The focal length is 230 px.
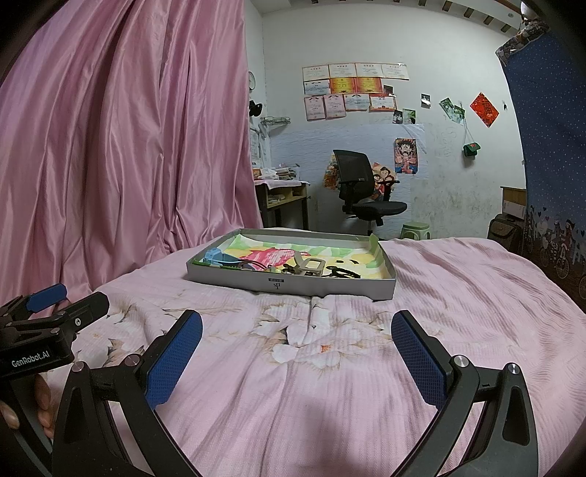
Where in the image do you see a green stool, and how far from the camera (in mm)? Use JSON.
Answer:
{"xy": [416, 230], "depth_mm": 1838}

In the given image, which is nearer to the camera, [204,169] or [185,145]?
[185,145]

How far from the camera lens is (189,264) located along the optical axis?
1.160 ft

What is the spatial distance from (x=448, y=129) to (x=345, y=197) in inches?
55.25

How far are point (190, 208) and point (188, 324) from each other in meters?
1.04

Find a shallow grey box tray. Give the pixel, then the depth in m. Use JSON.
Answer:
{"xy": [293, 284], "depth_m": 0.329}

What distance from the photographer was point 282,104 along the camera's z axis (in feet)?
6.84

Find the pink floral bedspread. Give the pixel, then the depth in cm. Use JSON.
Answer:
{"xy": [330, 385], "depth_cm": 15.1}

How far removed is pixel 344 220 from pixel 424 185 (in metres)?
0.93

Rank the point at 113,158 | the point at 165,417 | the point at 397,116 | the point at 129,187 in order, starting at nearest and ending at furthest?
the point at 165,417 → the point at 113,158 → the point at 129,187 → the point at 397,116

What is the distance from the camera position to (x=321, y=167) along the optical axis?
218.0cm

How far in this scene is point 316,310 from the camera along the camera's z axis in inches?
10.86

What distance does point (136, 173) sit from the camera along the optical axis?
60.0 cm

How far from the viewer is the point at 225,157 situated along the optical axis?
1179mm

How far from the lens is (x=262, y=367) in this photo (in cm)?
17.2

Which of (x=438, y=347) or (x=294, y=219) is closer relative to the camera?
(x=438, y=347)

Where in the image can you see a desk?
(282, 198)

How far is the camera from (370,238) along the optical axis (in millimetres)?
527

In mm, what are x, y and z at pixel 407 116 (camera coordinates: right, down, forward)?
(1128, -1324, 1784)

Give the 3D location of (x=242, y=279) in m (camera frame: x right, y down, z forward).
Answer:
(-0.081, 0.049, 0.341)

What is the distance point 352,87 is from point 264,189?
1.68 m

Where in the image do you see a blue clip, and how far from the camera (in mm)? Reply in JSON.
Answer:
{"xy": [216, 256], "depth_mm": 388}
